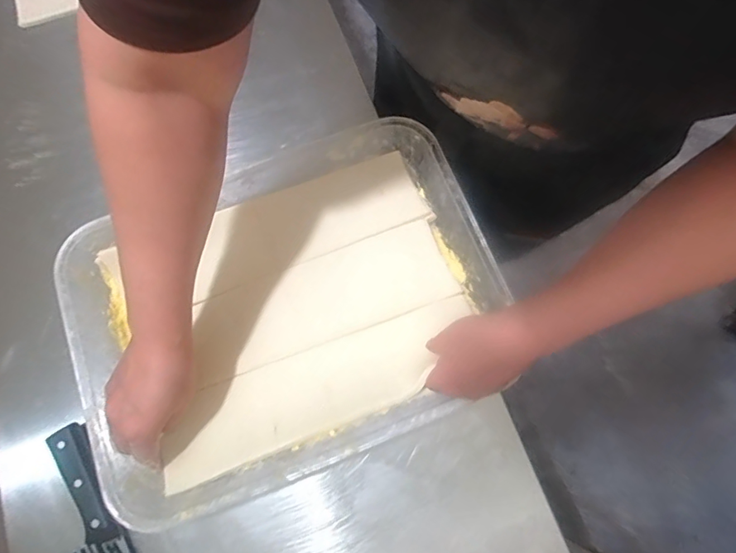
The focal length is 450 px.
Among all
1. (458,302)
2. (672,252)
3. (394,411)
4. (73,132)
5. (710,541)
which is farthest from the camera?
(710,541)

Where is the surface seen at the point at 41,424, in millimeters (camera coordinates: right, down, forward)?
(-326, 148, 448)

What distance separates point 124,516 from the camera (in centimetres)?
37.2

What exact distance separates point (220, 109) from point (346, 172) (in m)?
0.206

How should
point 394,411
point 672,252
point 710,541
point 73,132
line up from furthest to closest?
point 710,541 > point 73,132 > point 394,411 > point 672,252

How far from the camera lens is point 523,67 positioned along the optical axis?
0.684 ft

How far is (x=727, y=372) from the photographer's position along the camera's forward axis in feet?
3.584

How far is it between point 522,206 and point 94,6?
454 millimetres

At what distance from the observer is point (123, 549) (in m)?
0.412

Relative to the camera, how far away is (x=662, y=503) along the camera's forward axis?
3.380ft

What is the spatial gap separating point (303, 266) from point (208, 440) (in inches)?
7.44

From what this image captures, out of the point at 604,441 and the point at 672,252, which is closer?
the point at 672,252

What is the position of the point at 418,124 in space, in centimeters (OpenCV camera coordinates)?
(5.2, -15.5, 45.4)

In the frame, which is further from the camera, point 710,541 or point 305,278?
point 710,541

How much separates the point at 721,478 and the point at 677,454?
0.355 ft

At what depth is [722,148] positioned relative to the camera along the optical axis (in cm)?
28.2

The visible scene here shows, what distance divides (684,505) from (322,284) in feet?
3.602

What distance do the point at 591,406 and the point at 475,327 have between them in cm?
91.6

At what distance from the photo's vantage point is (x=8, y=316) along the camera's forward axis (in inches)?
18.63

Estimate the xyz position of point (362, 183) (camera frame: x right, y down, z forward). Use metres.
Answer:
(-0.005, -0.102, 0.488)

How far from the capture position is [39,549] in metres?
0.416

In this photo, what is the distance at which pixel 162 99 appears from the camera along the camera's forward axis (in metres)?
0.265

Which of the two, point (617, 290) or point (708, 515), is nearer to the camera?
point (617, 290)
